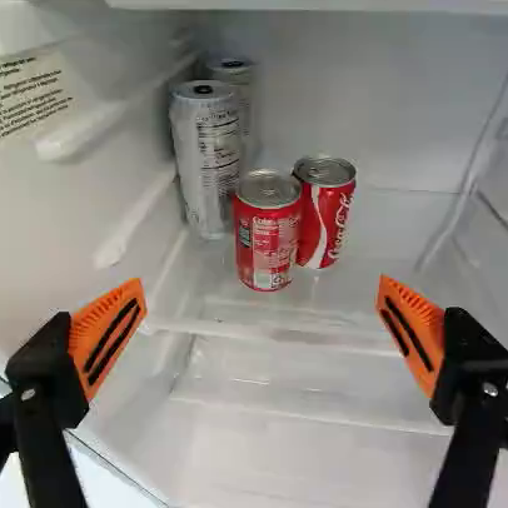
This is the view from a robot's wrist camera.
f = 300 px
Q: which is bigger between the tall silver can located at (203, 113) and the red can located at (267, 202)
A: Physically, out of the red can located at (267, 202) and the tall silver can located at (203, 113), the larger is the tall silver can.
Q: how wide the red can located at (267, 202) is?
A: For the red can located at (267, 202), the width is 5.3cm.
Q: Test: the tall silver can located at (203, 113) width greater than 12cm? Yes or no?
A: no
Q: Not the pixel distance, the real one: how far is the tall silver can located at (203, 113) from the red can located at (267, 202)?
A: Going straight from the tall silver can located at (203, 113) to the red can located at (267, 202) covers 9.6cm.
